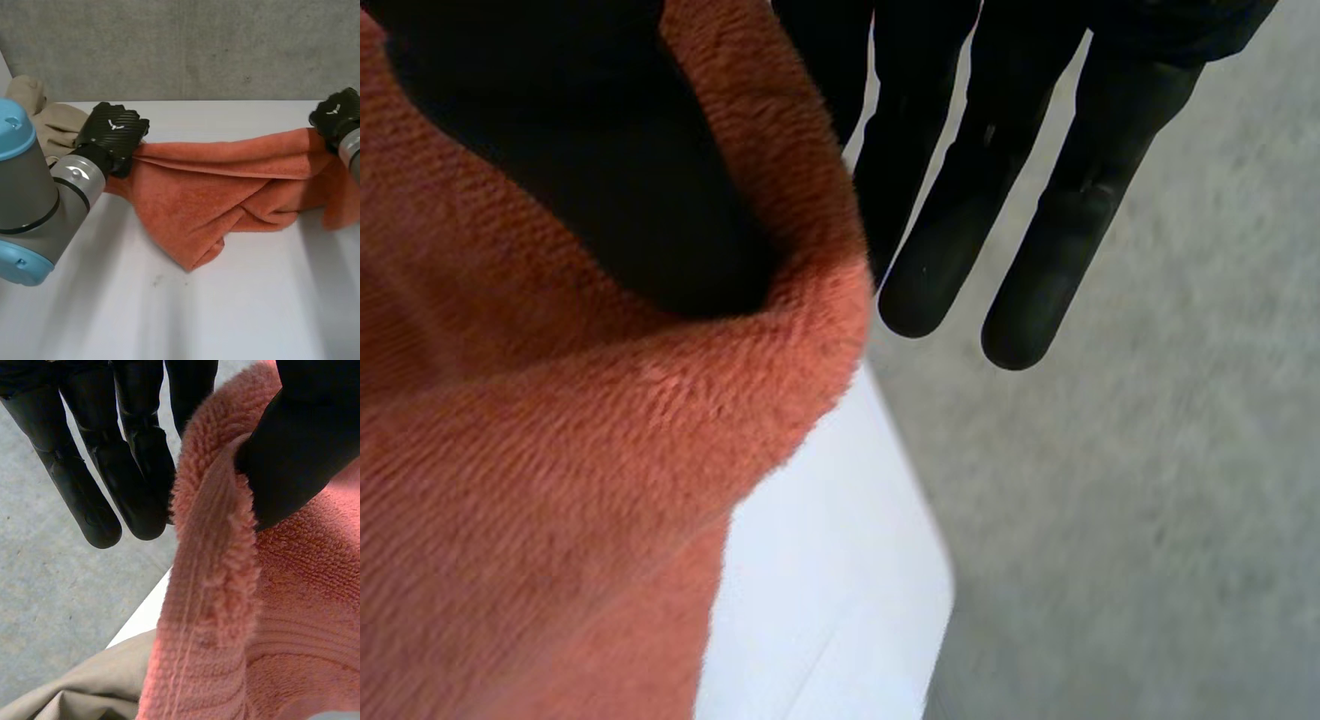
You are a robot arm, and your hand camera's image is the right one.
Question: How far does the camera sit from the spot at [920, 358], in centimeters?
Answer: 60.9 centimeters.

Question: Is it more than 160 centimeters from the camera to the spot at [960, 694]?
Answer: No.

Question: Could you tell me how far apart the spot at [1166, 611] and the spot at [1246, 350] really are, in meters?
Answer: 0.268 meters.

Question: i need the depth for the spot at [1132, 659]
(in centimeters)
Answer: 59.9 centimeters.

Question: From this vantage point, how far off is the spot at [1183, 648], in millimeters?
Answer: 577 millimeters.

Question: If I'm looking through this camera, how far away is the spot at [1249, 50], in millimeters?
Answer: 455 millimeters.

